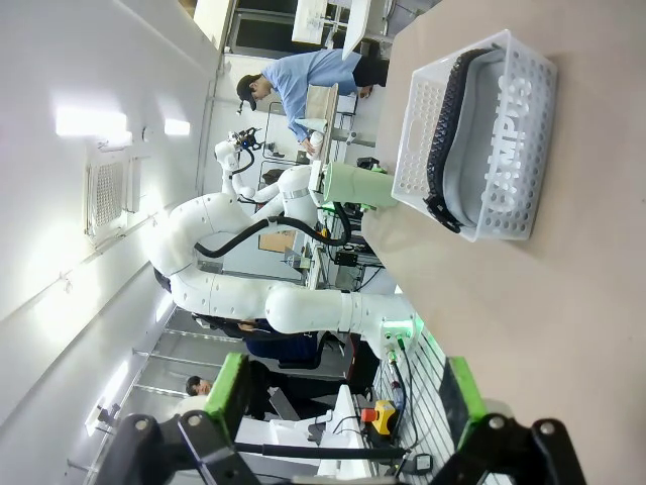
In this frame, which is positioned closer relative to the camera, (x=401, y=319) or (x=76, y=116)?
(x=401, y=319)

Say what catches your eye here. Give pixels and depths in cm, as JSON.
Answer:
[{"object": "basket", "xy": [424, 112], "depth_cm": 55.3}]

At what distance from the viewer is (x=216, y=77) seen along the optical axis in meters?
5.01

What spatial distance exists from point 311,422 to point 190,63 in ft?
14.34

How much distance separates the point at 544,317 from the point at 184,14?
448.9 cm

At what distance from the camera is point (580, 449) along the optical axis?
216 millimetres

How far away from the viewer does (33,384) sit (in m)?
1.70

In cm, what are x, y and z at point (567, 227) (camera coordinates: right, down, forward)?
(22.6, -2.1, 28.4)

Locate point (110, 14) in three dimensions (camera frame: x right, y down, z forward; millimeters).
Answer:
(-1611, -1783, 2005)

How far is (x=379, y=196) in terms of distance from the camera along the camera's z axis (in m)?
0.77

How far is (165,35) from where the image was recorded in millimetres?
3048

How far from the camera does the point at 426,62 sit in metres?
0.67

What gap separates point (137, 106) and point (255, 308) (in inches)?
115.09

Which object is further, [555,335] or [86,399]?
[86,399]

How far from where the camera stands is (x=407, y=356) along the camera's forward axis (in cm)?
89.7

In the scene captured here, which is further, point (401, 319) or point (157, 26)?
point (157, 26)

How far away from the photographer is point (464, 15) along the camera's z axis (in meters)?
0.50

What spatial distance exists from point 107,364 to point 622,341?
3.57 meters
